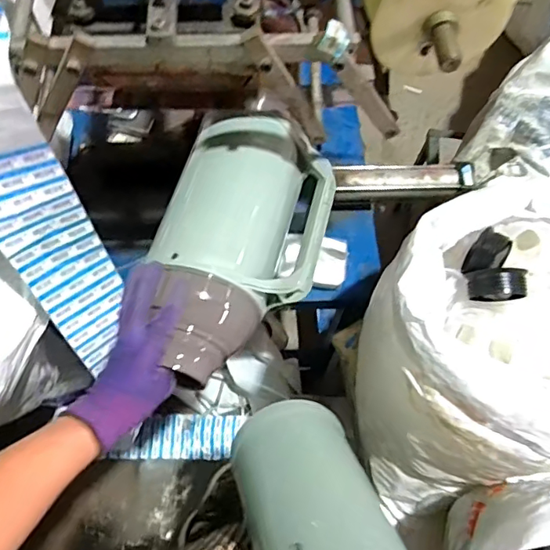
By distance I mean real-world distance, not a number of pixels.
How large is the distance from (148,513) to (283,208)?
37.14 inches

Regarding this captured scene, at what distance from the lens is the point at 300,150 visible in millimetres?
684

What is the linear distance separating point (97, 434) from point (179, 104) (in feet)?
1.405

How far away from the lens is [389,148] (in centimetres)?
190.7

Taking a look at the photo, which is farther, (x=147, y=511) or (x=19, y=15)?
(x=147, y=511)

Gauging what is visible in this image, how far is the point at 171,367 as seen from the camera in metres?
0.558

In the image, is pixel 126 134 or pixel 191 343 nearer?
pixel 191 343

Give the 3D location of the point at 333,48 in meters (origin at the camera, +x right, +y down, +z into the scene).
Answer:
(0.056, -0.218, 0.497)

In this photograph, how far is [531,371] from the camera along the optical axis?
63.3cm

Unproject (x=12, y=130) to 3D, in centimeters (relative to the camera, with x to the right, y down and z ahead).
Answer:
(-26.8, -14.8, 52.6)

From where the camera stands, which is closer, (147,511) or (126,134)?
(126,134)

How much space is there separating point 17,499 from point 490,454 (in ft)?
1.696

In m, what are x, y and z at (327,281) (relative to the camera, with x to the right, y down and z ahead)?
(0.092, 0.012, 0.893)

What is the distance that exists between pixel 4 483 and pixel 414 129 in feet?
5.984

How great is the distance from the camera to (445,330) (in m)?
0.681

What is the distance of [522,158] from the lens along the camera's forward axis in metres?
0.850

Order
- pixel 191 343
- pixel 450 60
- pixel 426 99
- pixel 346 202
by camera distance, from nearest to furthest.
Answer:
pixel 450 60 < pixel 191 343 < pixel 346 202 < pixel 426 99

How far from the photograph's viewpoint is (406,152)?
1.910 metres

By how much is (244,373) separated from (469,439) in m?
0.775

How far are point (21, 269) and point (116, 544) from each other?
86.4 cm

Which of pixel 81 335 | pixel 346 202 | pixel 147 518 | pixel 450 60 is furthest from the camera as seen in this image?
pixel 147 518

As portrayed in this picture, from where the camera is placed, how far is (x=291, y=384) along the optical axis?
52.34 inches

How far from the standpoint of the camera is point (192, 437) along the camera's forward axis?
131.2cm
